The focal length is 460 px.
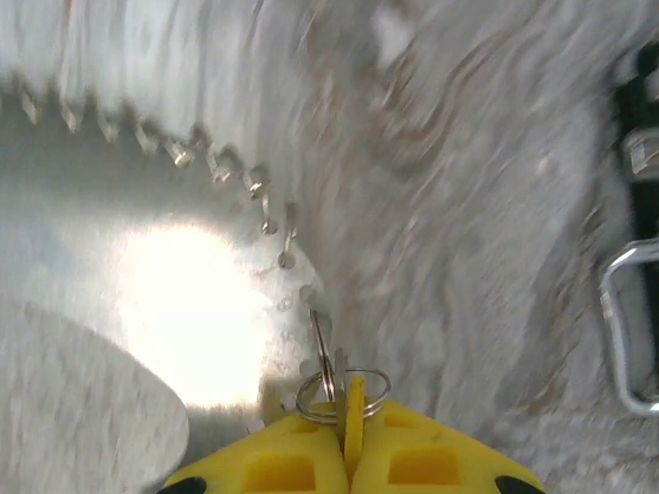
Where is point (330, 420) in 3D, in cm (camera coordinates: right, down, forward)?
(0.0, 3.1, 8.2)

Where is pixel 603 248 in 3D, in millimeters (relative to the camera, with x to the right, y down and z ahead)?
(154, 1, 253)

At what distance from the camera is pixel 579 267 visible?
24.6 cm

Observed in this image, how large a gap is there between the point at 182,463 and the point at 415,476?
0.124 metres

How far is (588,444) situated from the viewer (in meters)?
0.262

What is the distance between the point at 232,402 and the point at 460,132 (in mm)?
149

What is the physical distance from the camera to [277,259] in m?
0.176

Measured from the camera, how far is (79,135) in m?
0.147

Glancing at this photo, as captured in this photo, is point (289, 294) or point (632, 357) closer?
point (289, 294)

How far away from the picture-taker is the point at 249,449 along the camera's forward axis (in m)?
0.072

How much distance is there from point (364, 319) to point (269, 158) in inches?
3.01

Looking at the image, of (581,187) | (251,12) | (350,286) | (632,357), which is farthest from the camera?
(632,357)

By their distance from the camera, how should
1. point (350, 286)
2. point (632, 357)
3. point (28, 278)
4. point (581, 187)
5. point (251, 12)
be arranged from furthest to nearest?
point (632, 357) > point (581, 187) > point (350, 286) > point (251, 12) > point (28, 278)

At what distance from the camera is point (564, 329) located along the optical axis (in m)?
0.245

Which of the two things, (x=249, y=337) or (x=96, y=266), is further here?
(x=249, y=337)

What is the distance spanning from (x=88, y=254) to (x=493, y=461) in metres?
0.135

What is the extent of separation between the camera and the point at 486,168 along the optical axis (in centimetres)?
21.4

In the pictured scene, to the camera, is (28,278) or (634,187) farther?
(634,187)

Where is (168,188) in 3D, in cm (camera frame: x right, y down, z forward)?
(-5.4, -2.0, 15.8)

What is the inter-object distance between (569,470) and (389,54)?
24.6cm

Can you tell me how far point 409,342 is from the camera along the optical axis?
0.669 ft

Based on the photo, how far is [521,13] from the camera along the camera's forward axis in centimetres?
21.5

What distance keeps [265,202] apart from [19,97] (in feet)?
0.266
